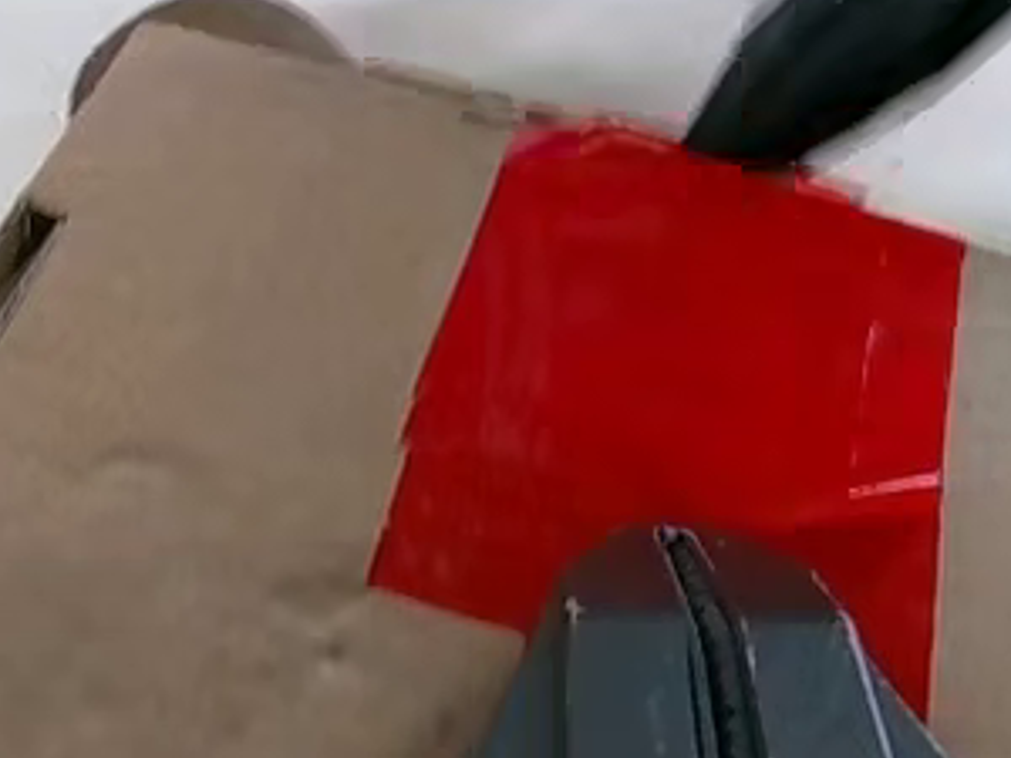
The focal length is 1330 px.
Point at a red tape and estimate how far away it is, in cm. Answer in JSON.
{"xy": [682, 358], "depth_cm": 11.5}
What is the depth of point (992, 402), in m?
0.118
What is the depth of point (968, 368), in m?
0.119
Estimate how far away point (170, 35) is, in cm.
13.4
